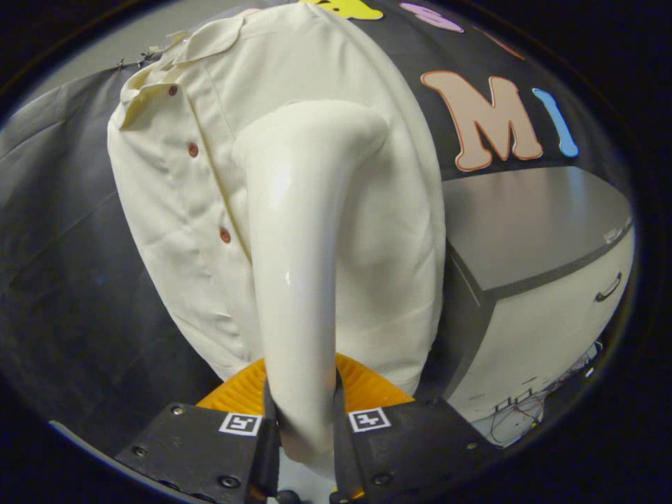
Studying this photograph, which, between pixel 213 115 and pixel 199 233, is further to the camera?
pixel 199 233

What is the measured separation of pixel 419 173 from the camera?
0.14 meters

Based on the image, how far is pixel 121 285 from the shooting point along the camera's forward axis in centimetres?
33.3

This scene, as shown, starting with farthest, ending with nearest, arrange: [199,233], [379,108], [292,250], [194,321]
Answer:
[194,321], [199,233], [379,108], [292,250]

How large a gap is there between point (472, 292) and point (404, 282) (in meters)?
0.06

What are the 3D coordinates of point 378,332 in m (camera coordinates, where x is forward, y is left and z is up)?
(0.185, -0.038, -0.079)

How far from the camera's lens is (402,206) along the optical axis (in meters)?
0.15

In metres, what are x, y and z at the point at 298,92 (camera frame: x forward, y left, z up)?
(0.128, 0.022, 0.136)

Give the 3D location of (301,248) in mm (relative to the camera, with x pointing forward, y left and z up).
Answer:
(84, 13, 1)

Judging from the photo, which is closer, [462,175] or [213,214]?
[213,214]

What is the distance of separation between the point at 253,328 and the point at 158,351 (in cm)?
39.6

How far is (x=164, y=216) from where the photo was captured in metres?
0.20

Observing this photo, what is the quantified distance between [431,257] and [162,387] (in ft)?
2.19

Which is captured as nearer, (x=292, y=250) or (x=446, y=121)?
(x=292, y=250)

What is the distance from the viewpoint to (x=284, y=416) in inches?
3.06

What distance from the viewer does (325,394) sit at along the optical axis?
0.08 m

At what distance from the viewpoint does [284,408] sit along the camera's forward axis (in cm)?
7.9

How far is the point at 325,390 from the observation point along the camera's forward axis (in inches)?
3.33

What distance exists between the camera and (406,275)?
168 mm

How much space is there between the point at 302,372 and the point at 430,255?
0.13 m

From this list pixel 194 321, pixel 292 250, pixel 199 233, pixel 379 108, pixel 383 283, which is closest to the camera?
pixel 292 250

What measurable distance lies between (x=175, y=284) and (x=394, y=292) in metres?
0.26

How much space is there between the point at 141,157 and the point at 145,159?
0.01 meters
